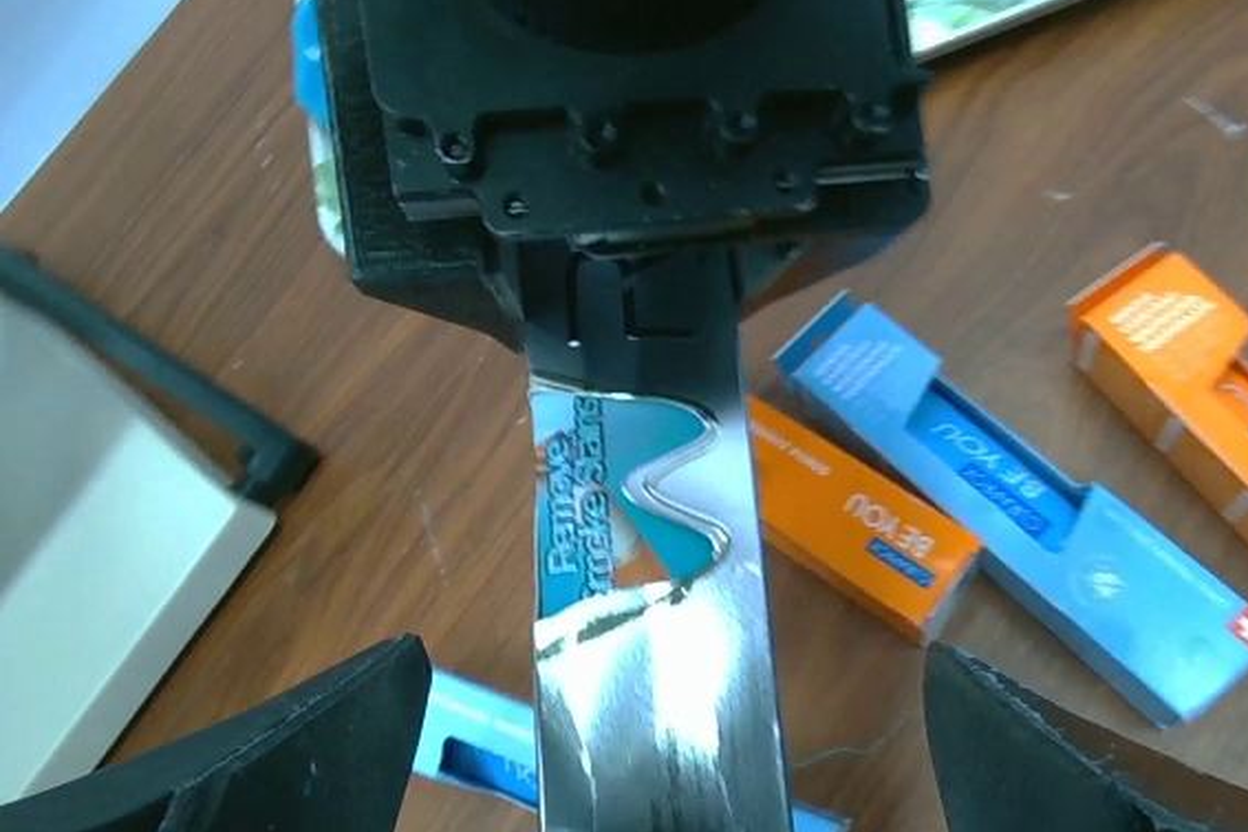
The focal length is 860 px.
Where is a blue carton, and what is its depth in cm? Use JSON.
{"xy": [1105, 581], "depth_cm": 24.5}
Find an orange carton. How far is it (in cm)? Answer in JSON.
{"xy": [1158, 334], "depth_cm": 26.1}
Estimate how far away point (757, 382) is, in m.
0.328
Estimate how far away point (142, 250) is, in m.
0.438
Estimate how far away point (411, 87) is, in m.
0.118
